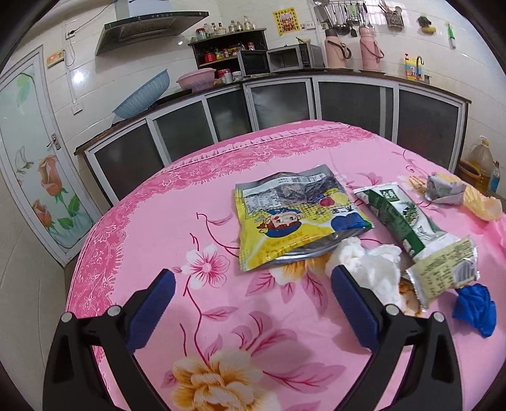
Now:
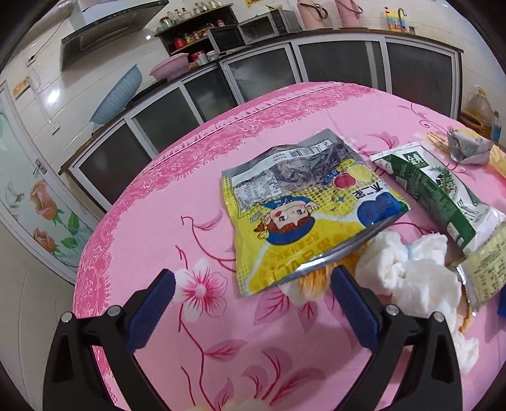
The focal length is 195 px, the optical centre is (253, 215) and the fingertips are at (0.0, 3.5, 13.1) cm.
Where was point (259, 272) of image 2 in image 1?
[257, 253]
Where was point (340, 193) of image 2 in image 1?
[322, 209]
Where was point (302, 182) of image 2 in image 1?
[297, 200]
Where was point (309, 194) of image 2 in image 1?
[300, 208]
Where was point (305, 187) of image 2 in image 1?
[298, 204]
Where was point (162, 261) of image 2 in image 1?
[177, 243]
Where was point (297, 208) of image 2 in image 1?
[290, 215]
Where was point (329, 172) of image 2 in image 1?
[317, 196]
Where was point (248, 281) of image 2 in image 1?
[248, 260]
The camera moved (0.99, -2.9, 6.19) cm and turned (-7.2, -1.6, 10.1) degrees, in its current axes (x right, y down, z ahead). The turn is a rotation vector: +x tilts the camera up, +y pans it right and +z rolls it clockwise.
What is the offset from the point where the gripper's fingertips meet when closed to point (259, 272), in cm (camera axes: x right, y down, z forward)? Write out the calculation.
Same point in image 1: (257, 253)
Lens distortion: small
With the camera's turn undone = (257, 253) rotated by (7.2, 1.6, -10.1) degrees = (267, 226)
Parallax in y = 226 − 272 = -46 px
Pixels from centre = 226 − 215 = 11 px
Depth = (focal length × move down − pixels from centre × move ahead) / parallax = (195 × (-2.9) − 11 × 6.19) / (-46) = (-565.5 − 68.09) / (-46) = -633.59 / (-46) = 13.8 cm
Right of the camera = (x − centre x) × depth / focal length = (259 − 253) × 13.8 / 195 = 0.4 cm
Down from the camera = (y − centre y) × depth / focal length = (272 − 215) × 13.8 / 195 = 4.0 cm
Offset = (right, down, depth) − fingertips = (0.4, 4.0, 13.8) − (0.0, 3.5, 13.1) = (0.4, 0.5, 0.7) cm
Between the fingers? maybe
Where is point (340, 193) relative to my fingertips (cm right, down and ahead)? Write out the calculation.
Same point in image 1: (322, 209)
Lens distortion: small
With the camera's turn undone = (322, 209) rotated by (7.2, 1.6, -10.1) degrees = (325, 171)
Parallax in y = 171 − 193 = -22 px
Pixels from centre = 171 − 215 = -44 px
Depth = (focal length × move down − pixels from centre × move ahead) / parallax = (195 × (-2.9) − (-44) × 6.19) / (-22) = (-565.5 − (-272.36)) / (-22) = -293.14 / (-22) = 13.3 cm
Right of the camera ≈ 6.5 cm
Down from the camera ≈ -1.6 cm
Offset = (right, down, depth) − fingertips = (6.5, -1.6, 13.3) − (0.0, 3.5, 13.1) = (6.5, -5.1, 0.2) cm
Between the fingers? no
